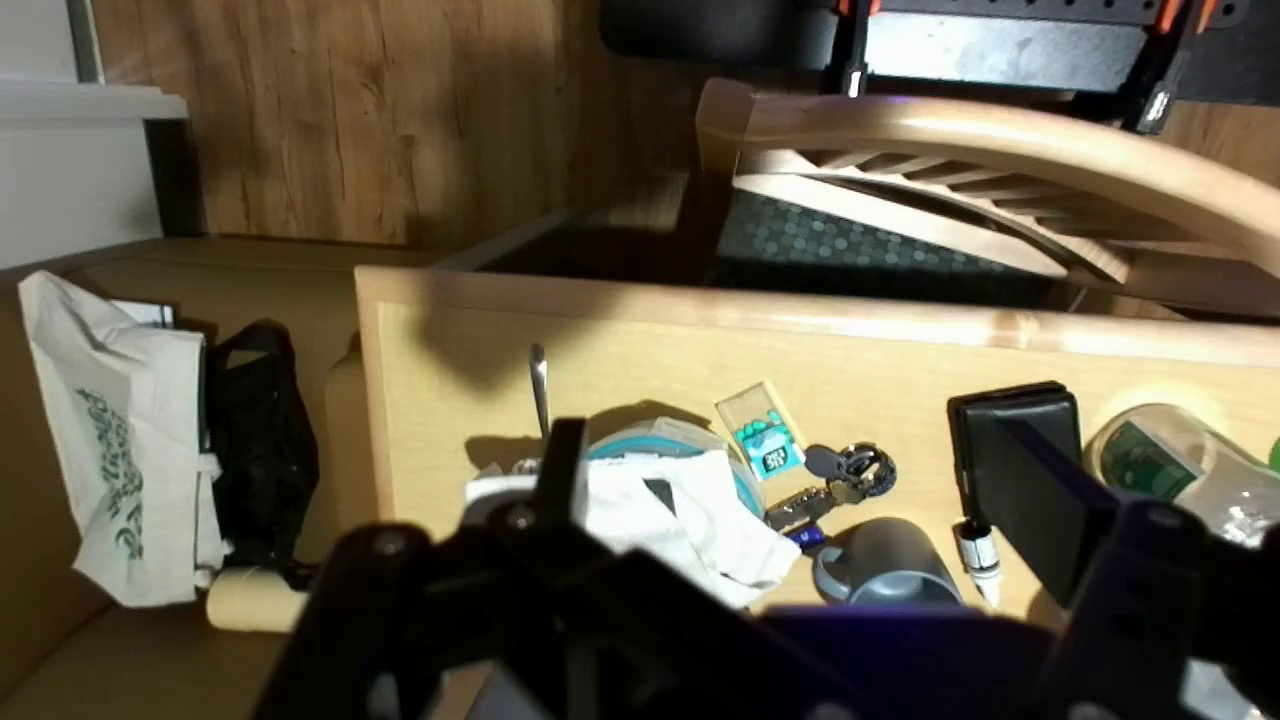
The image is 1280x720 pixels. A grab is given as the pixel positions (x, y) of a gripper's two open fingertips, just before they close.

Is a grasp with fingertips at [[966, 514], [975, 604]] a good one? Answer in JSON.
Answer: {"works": false, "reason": "blocked"}

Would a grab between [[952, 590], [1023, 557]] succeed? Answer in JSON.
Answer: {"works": true}

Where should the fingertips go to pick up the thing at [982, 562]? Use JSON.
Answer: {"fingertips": [[956, 598], [995, 516]]}

